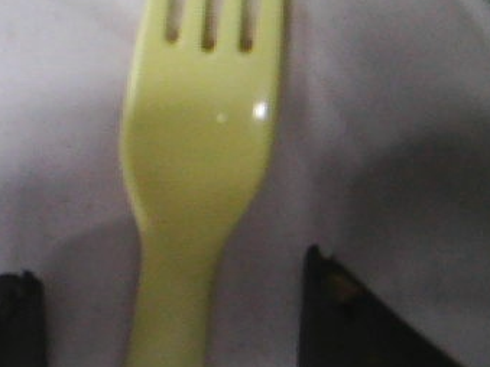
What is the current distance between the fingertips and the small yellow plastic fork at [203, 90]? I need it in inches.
1.5 inches
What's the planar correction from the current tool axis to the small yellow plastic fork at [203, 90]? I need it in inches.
0.2 inches to the right; 1.4 inches up
